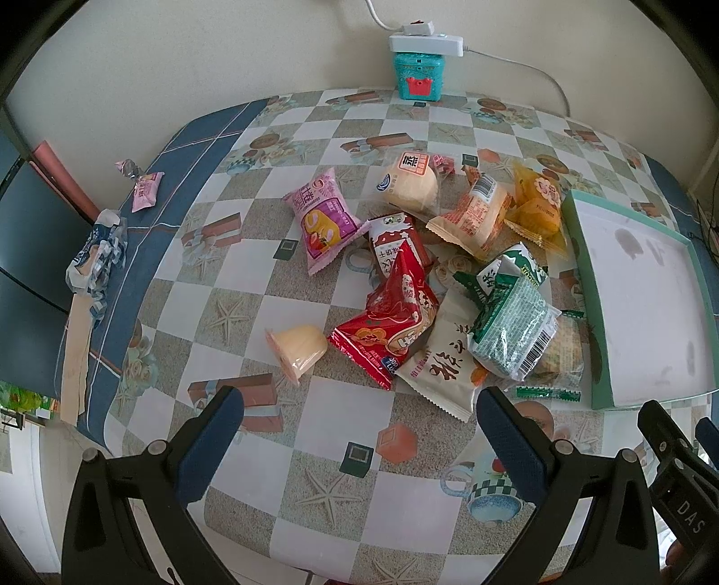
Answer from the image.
Prompt: Of the two, the spot at 356,405 and the spot at 230,217, which one is farther back? Tell me briefly.
Response: The spot at 230,217.

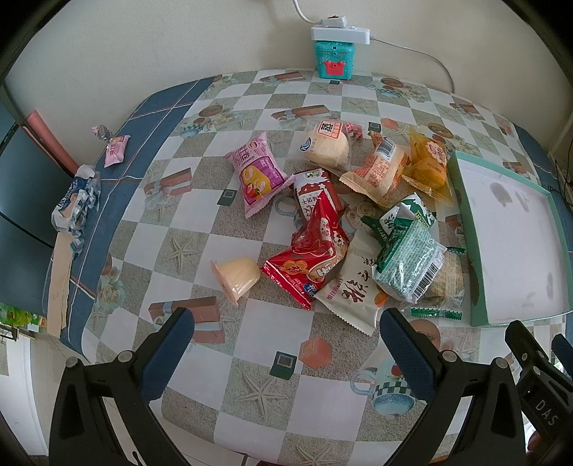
Prompt: Of the two, the spot at 165,109 and the spot at 419,313, which one is farther back? Tell me briefly.
Response: The spot at 165,109.

